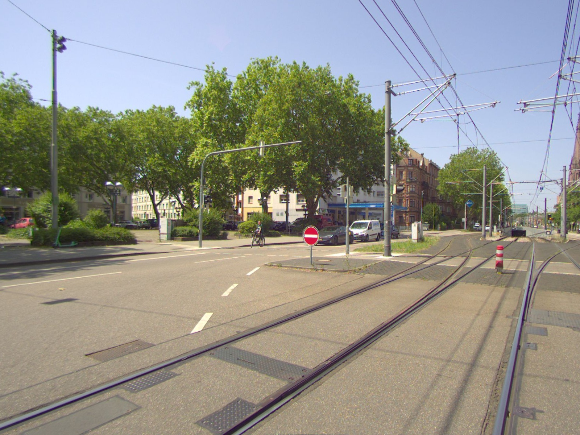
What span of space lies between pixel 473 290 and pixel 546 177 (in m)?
48.9

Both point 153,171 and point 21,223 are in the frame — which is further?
point 153,171

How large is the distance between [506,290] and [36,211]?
3011 centimetres

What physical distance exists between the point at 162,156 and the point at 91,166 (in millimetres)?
11792

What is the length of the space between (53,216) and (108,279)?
16.5 meters

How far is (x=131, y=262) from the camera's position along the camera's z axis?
42.0 feet

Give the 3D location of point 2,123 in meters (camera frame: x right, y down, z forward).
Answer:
(-29.00, -9.17, 37.65)

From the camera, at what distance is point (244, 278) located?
355 inches

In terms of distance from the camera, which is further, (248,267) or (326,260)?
(326,260)

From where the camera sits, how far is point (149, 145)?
5248 centimetres

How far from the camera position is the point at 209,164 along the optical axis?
48.6 metres

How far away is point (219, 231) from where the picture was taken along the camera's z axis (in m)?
29.3

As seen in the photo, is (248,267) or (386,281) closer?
(386,281)

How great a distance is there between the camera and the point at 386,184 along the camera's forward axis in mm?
15496

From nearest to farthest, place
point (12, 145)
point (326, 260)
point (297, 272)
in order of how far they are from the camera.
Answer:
1. point (297, 272)
2. point (326, 260)
3. point (12, 145)

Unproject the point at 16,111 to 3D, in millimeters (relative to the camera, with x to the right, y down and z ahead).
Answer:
(-33713, -12646, 46058)

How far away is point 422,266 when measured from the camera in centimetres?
1110

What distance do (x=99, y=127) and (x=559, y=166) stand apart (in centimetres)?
5664

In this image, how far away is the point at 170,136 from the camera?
5393 cm

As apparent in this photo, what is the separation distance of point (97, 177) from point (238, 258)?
56302 mm

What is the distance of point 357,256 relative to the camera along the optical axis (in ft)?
44.7

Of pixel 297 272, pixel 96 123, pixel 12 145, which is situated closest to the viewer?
pixel 297 272

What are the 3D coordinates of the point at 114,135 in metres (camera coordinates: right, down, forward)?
(-24.15, -10.85, 50.56)
